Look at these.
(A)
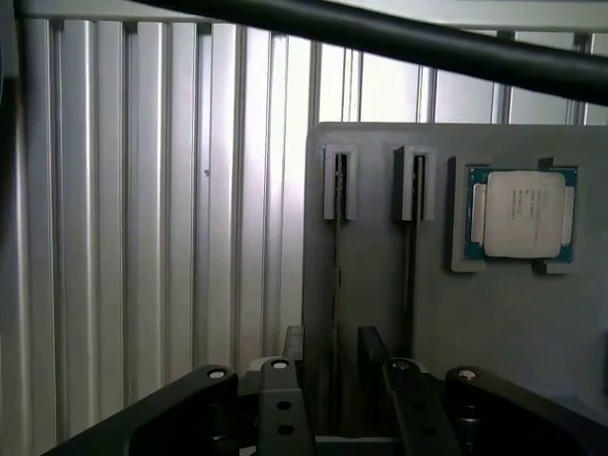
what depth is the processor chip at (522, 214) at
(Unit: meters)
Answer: About 0.181 m
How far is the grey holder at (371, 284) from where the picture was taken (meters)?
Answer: About 0.198 m
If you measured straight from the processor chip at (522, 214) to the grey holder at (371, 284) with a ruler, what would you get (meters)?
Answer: About 0.081 m
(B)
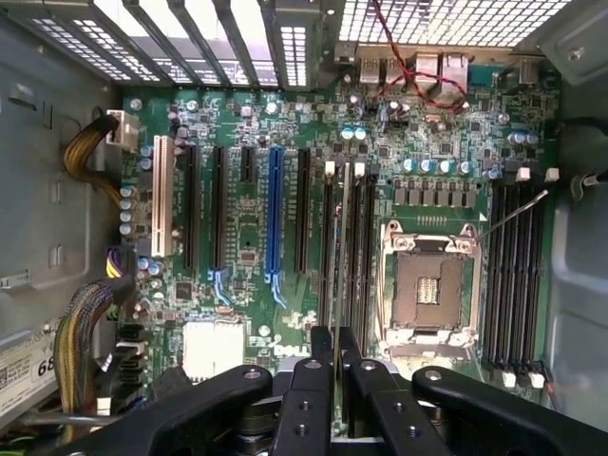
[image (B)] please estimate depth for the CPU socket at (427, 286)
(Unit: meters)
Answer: About 0.279 m
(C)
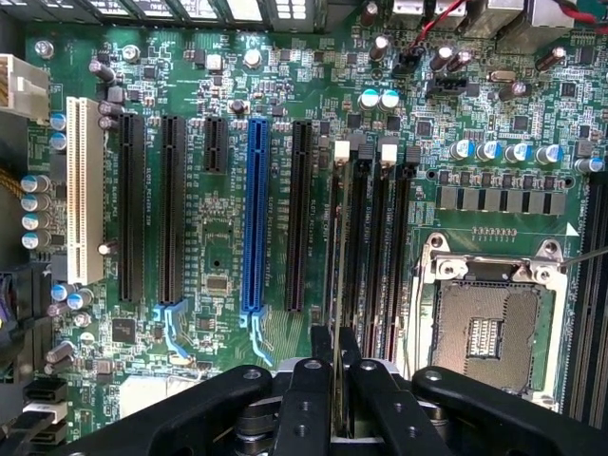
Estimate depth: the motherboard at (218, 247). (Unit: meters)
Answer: About 0.187 m
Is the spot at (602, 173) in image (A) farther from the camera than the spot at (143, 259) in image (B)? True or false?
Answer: False
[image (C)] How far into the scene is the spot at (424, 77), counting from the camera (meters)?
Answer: About 0.177 m
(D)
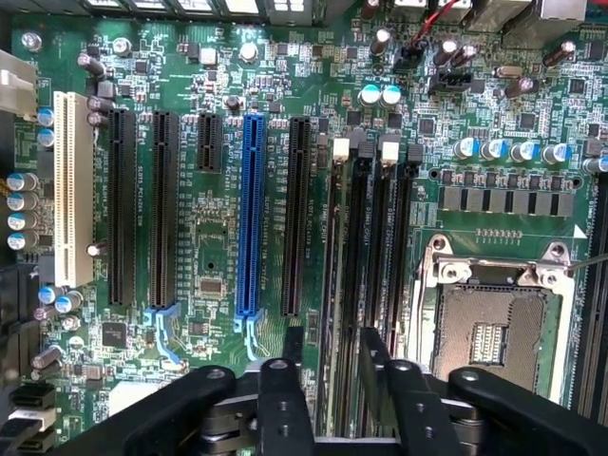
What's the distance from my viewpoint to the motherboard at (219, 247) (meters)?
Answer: About 0.180 m
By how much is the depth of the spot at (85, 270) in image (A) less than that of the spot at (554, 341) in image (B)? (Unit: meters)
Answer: 0.058 m
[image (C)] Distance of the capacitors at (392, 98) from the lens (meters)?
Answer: About 0.169 m
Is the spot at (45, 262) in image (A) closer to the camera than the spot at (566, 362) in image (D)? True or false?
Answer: False
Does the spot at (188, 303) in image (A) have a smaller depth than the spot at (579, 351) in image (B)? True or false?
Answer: True
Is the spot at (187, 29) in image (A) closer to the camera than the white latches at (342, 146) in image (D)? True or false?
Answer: False
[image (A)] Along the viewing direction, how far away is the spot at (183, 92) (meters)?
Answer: About 0.207 m
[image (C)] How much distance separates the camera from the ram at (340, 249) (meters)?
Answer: About 0.179 m
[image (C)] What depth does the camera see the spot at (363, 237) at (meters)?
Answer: About 0.182 m
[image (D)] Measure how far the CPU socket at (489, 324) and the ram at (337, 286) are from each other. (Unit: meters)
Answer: About 0.075 m
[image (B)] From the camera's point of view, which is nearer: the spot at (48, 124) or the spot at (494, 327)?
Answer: The spot at (48, 124)
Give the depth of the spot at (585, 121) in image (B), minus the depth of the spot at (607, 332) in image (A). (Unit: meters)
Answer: 0.046 m
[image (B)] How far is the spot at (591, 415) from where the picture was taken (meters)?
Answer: About 0.235 m
